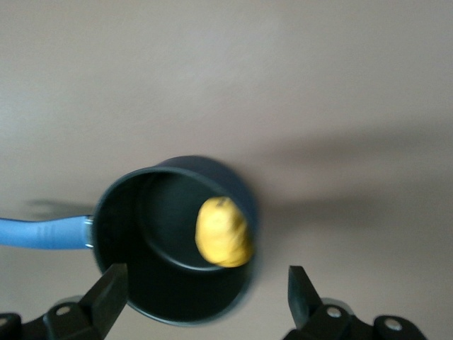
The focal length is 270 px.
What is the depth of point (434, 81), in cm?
25.7
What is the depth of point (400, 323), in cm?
9.6
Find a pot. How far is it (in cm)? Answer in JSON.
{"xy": [153, 241], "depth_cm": 35.0}
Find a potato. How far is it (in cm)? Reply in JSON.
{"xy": [223, 232], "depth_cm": 27.6}
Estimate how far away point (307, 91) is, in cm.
28.3
